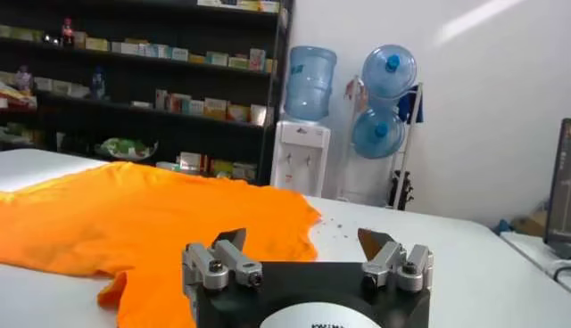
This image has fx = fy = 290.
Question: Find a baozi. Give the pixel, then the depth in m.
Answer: no baozi in view

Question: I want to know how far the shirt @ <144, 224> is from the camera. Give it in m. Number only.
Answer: 0.47

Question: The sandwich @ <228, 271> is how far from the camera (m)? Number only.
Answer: can't see any sandwich

